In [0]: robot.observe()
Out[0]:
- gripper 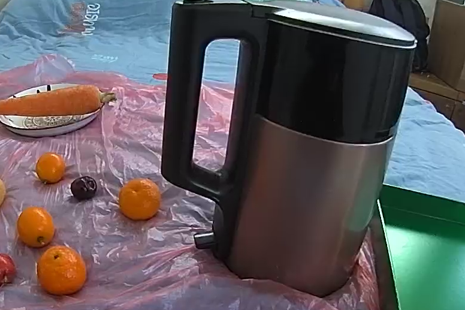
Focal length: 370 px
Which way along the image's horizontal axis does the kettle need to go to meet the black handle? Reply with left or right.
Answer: left
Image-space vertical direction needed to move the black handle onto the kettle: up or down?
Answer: down
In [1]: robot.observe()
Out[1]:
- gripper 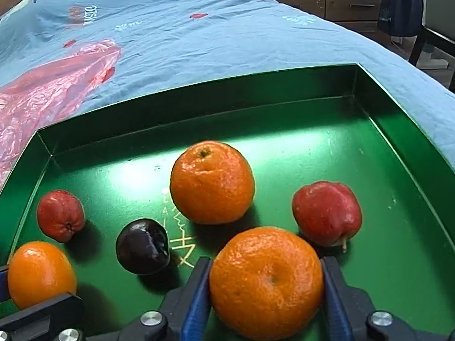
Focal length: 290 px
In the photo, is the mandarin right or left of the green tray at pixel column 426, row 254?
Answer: left
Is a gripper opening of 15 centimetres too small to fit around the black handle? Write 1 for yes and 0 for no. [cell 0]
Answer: 0
